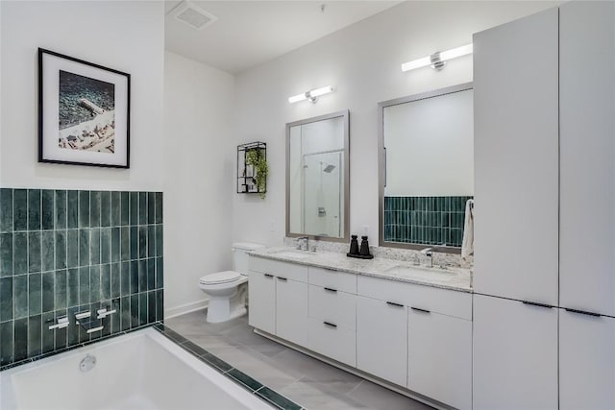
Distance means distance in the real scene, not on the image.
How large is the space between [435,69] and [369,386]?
2.36 metres

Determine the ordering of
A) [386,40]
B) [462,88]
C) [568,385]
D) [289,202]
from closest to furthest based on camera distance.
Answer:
[568,385] < [462,88] < [386,40] < [289,202]

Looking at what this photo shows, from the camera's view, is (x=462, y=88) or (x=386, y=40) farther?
(x=386, y=40)

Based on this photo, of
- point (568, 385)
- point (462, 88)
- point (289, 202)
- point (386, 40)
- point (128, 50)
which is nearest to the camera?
point (568, 385)

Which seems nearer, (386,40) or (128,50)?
(128,50)

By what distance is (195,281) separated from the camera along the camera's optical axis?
12.2ft

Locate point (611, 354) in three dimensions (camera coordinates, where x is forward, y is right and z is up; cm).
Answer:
(141, 135, -67)

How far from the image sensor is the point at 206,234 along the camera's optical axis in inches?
151

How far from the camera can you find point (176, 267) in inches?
140

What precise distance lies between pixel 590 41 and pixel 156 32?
2371 millimetres

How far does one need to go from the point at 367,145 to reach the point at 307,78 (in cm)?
107

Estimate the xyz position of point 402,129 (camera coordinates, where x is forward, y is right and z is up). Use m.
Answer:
(2.61, 0.78, 0.62)

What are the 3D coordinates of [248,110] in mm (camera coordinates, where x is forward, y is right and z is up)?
(3918, -729, 1162)

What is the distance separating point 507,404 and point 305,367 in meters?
1.34

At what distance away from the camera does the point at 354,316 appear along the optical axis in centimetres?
228

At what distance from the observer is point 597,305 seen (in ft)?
4.72

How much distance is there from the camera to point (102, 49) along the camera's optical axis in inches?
72.2

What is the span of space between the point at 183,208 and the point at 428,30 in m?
2.96

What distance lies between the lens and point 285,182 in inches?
137

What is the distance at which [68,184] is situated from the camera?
172 cm

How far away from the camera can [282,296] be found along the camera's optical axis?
2.75 metres

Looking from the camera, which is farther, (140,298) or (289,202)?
(289,202)

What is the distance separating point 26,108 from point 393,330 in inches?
95.1
